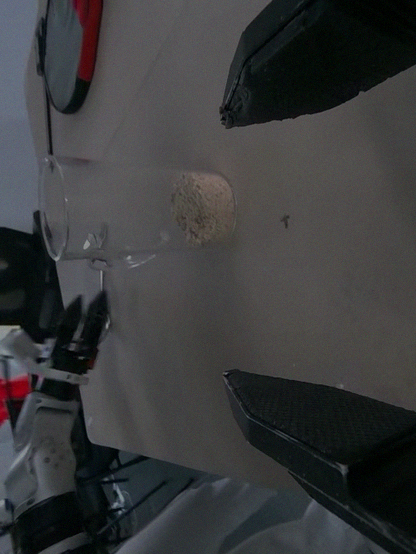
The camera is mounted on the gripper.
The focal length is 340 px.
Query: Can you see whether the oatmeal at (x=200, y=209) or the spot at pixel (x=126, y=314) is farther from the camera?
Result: spot at pixel (x=126, y=314)
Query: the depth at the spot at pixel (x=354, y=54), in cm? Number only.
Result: 6.7
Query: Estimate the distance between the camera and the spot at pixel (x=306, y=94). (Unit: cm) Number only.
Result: 8.1
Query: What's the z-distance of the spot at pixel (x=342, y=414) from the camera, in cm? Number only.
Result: 6.9
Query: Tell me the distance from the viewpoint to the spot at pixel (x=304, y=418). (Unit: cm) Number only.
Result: 6.8
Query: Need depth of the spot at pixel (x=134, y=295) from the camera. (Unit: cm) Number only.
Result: 38.9
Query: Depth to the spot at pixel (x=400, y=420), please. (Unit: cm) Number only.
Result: 6.6
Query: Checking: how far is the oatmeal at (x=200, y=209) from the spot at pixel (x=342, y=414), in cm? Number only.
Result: 18.6
